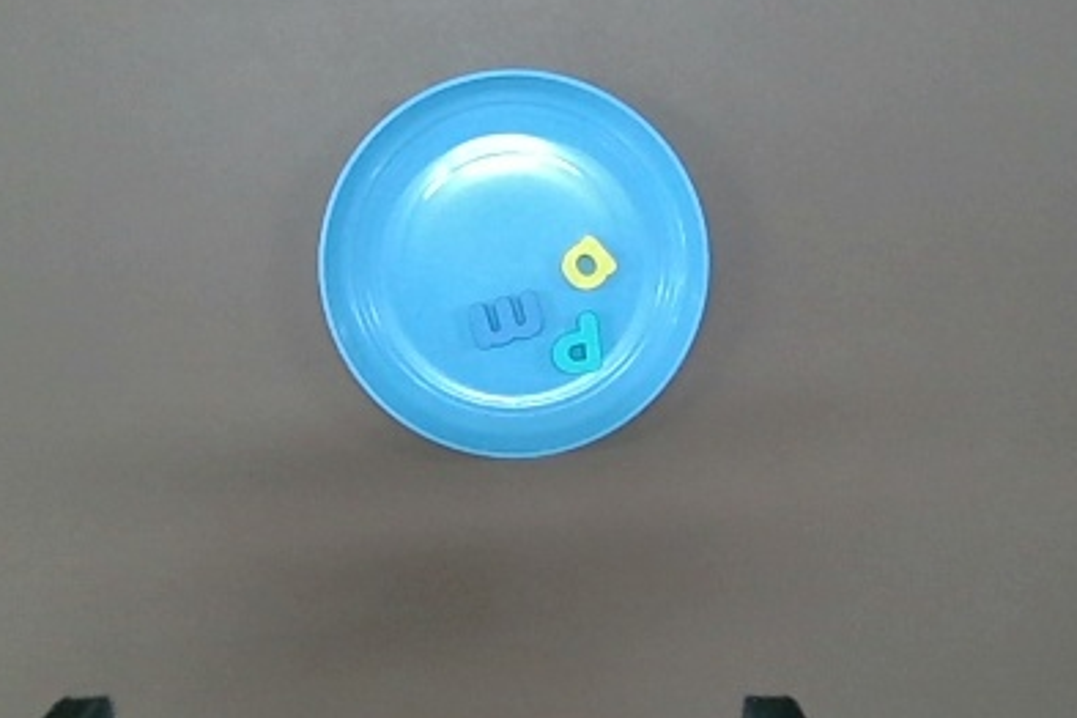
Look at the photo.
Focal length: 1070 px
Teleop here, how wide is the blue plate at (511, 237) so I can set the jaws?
~197 millimeters

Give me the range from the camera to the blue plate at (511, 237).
~555 millimeters

